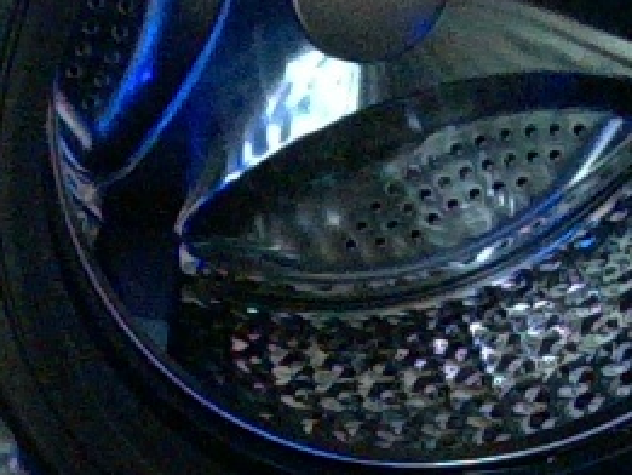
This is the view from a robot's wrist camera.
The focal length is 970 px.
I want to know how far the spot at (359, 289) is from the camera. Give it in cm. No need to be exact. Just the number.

73

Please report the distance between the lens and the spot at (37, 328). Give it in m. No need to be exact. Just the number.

0.30

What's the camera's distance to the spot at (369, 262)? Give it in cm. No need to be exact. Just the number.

77

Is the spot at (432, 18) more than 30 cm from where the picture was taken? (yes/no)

Yes.

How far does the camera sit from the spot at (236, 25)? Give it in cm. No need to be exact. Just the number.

71

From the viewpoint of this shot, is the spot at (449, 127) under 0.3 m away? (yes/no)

No.

